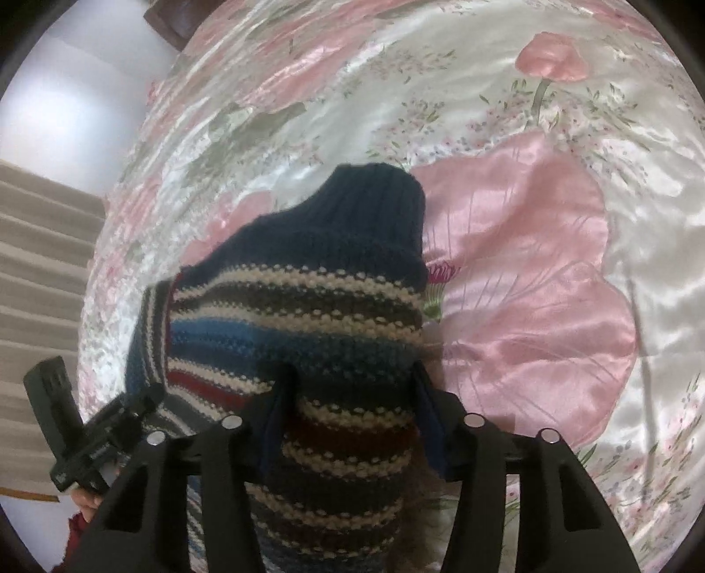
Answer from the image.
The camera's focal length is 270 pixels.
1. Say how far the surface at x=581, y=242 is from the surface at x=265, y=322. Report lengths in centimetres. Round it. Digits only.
14
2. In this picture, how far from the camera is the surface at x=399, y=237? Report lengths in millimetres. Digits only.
105
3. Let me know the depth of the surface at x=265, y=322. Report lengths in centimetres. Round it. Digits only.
10
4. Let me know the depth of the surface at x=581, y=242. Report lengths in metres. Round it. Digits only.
0.08
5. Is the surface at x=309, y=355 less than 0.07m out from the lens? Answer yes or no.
no
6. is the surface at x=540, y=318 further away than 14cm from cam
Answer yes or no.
no
